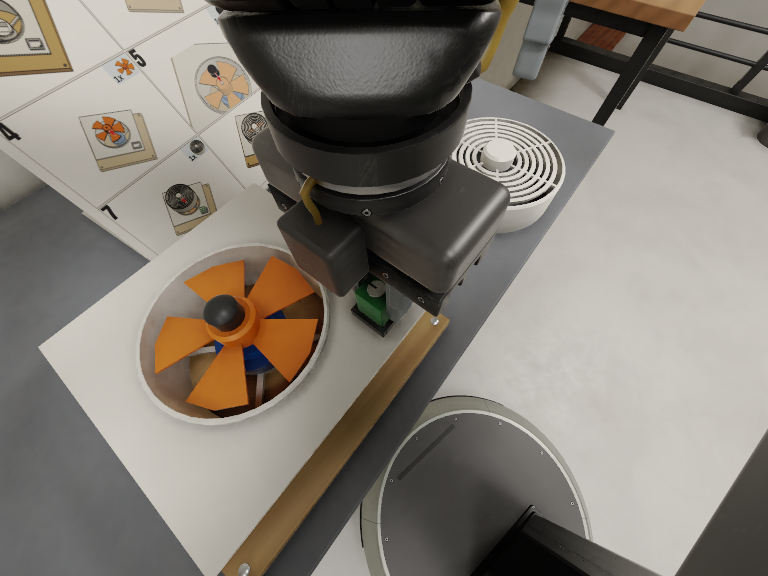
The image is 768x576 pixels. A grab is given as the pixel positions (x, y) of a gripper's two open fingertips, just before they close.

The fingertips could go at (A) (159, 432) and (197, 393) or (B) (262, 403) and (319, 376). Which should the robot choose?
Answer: A

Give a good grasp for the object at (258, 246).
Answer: [[147, 417], [177, 385]]

